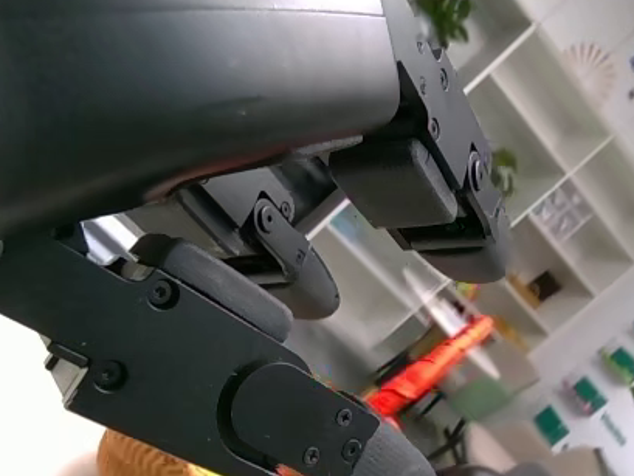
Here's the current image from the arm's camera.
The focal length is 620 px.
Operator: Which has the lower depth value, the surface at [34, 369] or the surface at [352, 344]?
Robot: The surface at [34, 369]
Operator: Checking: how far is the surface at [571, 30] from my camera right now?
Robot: 3.37 m
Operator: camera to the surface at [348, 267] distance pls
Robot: 3.89 m
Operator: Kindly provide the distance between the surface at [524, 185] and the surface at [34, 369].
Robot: 3.75 m
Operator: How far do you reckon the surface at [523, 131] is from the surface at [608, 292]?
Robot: 1.15 m
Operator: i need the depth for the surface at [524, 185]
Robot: 3.81 m
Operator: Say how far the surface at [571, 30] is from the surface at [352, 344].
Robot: 2.25 m
